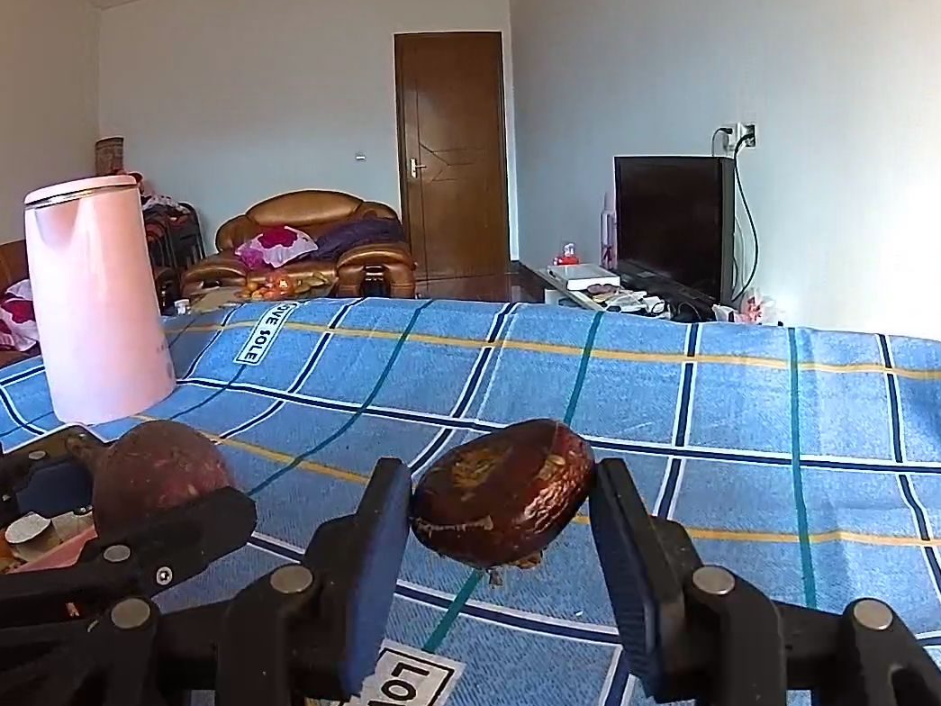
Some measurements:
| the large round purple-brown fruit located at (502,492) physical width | 37 mm. |
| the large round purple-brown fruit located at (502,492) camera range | 109 mm. |
